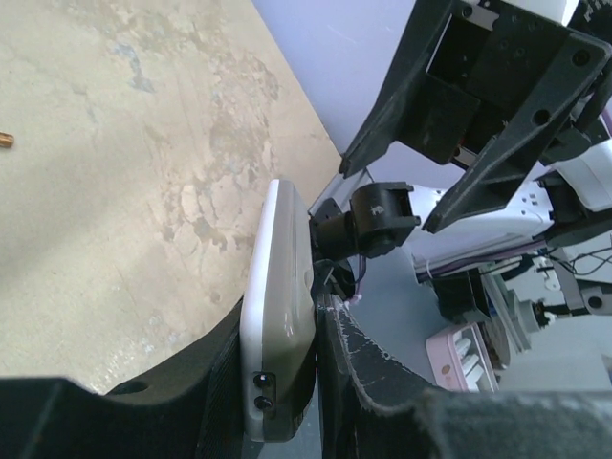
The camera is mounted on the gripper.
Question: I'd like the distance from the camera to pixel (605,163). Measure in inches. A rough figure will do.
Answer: about 16 in

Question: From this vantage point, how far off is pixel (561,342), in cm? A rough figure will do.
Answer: about 271 cm

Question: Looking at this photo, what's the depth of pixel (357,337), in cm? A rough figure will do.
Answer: about 10 cm

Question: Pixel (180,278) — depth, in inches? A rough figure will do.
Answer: about 16 in

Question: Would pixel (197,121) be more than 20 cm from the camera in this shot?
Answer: yes

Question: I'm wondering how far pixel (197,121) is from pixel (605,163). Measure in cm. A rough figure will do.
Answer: about 45 cm

